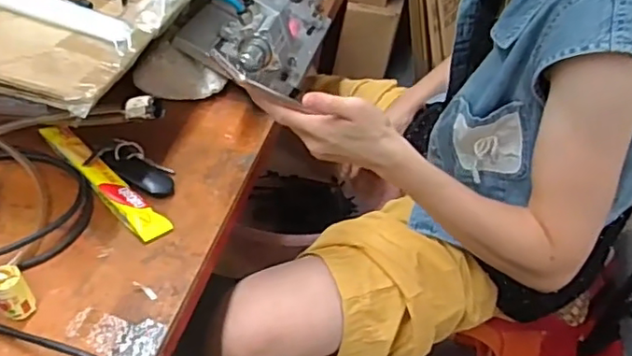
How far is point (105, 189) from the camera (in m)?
0.591
